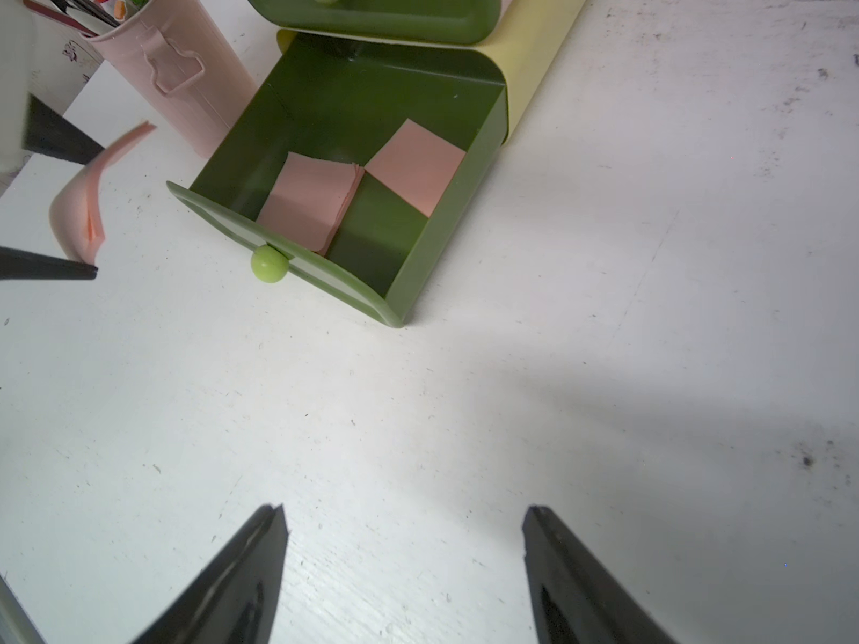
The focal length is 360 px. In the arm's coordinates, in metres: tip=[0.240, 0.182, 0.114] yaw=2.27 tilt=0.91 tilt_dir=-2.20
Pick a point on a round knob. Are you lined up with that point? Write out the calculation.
Round knob: pixel (269, 262)
Going straight down, the gripper lands at: (460, 508)
Offset right in the image ≈ -0.106 m
Offset up in the image ≈ 0.131 m
Image right, in the arm's axes = (cos(yaw), sin(yaw)) = (cos(2.27), sin(2.27)) = (-0.644, 0.765)
Image up, in the arm's axes = (-sin(yaw), cos(yaw)) = (-0.765, -0.644)
Move = offset right × image right + offset up × image up = -0.106 × (-0.644, 0.765) + 0.131 × (-0.765, -0.644) = (-0.032, -0.165) m
Goal = tip + move = (0.240, 0.182) + (-0.032, -0.165) = (0.208, 0.017) m
Length of the move = √((-0.032)² + (-0.165)²) = 0.168 m
Lined up (within 0.02 m)? 0.168 ≥ 0.02, so no
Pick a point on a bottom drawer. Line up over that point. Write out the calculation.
Bottom drawer: pixel (340, 92)
Going straight down, the gripper lands at: (460, 508)
Offset right in the image ≈ -0.085 m
Offset up in the image ≈ 0.315 m
Image right, in the arm's axes = (cos(yaw), sin(yaw)) = (cos(2.27), sin(2.27)) = (-0.644, 0.765)
Image up, in the arm's axes = (-sin(yaw), cos(yaw)) = (-0.765, -0.644)
Move = offset right × image right + offset up × image up = -0.085 × (-0.644, 0.765) + 0.315 × (-0.765, -0.644) = (-0.186, -0.268) m
Goal = tip + move = (0.240, 0.182) + (-0.186, -0.268) = (0.054, -0.086) m
Length of the move = √((-0.186)² + (-0.268)²) = 0.326 m
Lined up before moving (within 0.02 m)? 0.326 ≥ 0.02, so no
